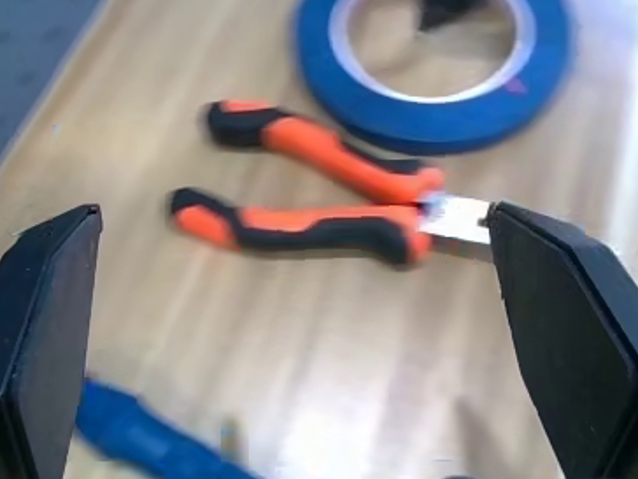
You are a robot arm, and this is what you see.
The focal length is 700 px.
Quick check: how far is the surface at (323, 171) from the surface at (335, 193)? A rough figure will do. About 1 cm.
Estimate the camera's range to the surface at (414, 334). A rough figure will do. That's 26 cm.
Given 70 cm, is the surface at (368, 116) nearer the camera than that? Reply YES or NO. YES
